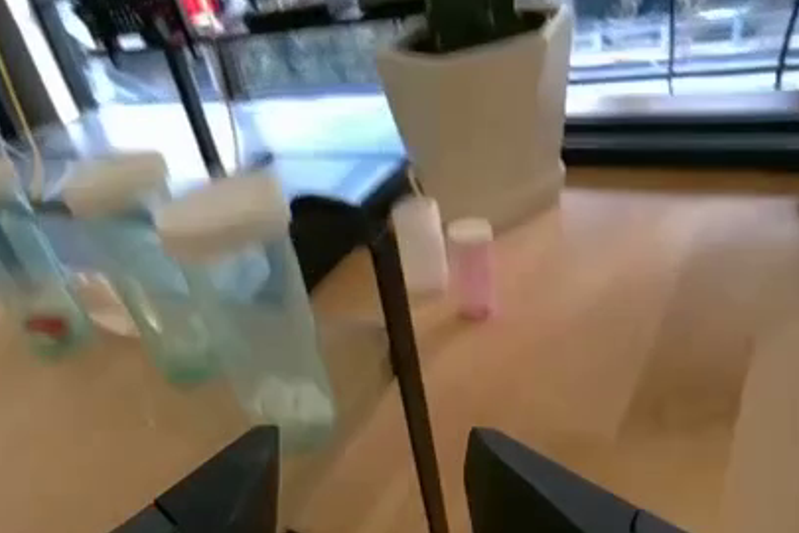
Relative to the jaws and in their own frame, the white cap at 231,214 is 3 centimetres left, 4 centimetres up and 3 centimetres forward.
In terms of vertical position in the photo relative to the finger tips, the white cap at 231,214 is further up.
